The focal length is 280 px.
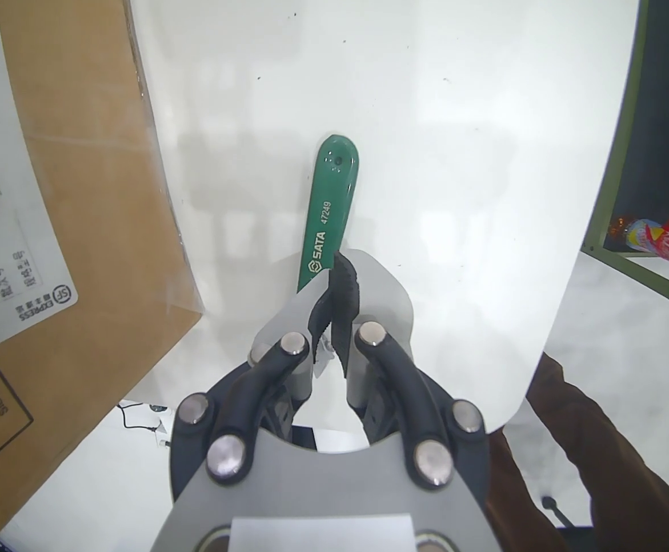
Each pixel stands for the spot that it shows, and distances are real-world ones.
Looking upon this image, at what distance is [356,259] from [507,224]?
0.083m

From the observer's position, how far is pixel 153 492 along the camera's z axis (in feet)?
4.836

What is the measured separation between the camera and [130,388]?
0.130m

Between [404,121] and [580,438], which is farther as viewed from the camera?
[580,438]

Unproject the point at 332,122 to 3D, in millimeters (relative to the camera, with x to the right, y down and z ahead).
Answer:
(-1, -74, 129)

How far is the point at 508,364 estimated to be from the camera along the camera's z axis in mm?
172

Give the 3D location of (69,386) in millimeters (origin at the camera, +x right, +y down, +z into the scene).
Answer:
(-103, 43, 102)

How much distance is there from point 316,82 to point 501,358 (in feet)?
0.620

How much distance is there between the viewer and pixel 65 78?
9.8 cm

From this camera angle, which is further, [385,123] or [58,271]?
[385,123]

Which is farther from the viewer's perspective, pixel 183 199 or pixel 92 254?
pixel 183 199

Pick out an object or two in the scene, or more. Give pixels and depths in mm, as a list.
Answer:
- box (96, 180): 113 mm
- white bench (438, 122): 122 mm

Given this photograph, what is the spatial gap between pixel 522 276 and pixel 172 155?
0.203 m

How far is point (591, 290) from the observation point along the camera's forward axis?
77.1cm

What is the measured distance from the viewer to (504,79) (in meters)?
0.111

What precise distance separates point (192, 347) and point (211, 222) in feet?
0.332

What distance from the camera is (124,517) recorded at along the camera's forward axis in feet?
5.142

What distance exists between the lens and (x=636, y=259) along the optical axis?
595mm
